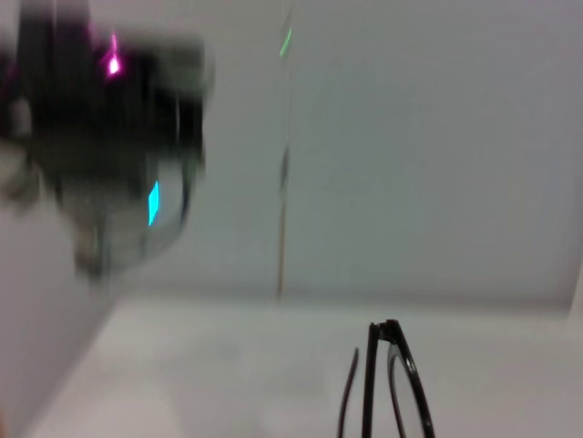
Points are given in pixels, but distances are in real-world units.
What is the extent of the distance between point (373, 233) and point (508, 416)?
0.979 feet

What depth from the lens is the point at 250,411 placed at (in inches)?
16.61

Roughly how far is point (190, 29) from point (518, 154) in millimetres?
410

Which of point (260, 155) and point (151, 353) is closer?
point (151, 353)

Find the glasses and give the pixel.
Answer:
(393, 389)

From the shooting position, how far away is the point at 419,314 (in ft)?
1.98

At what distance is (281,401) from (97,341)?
0.18 metres

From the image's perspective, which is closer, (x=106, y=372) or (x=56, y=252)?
(x=106, y=372)

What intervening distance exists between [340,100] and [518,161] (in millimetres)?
231

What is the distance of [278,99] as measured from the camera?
2.099ft

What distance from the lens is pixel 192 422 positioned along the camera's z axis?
40.4 centimetres

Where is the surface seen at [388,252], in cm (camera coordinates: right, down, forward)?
(11.6, 4.1, 70.6)

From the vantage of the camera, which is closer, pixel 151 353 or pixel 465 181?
pixel 151 353

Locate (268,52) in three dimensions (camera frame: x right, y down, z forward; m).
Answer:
(-0.033, -0.189, 0.623)

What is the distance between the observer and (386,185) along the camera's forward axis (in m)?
0.68

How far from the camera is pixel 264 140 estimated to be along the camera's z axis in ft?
2.15

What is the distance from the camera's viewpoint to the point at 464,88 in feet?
2.11

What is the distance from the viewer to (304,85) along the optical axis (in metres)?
0.64
